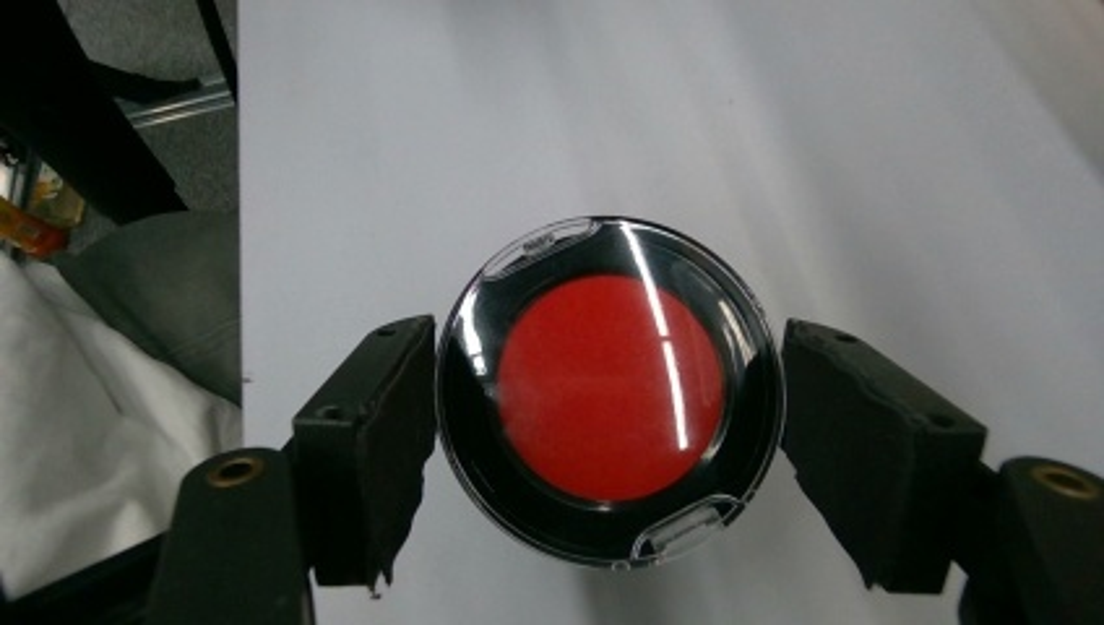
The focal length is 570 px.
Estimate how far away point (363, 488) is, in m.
0.065
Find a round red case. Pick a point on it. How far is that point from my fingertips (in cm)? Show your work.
Where the fingertips would meet: at (596, 345), depth ≈ 11.2 cm
Round red case: at (607, 391), depth ≈ 8.7 cm
Ahead = object depth − fingertip depth = 8.7 − 11.2 = -2.5 cm
Right of the fingertips ≈ 0.0 cm
Down from the fingertips ≈ 0.6 cm
Distance = √(ahead² + right² + down²) = √((-2.5)² + 0.0² + 0.6²) = 2.6 cm
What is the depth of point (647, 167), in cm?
19.0
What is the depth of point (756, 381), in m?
0.087
